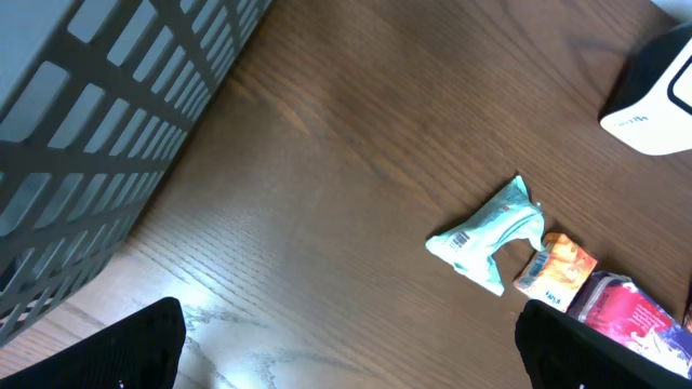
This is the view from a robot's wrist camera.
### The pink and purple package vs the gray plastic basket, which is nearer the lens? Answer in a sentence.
The gray plastic basket is nearer the lens.

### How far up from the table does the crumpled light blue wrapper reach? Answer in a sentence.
Its top is 51 mm up.

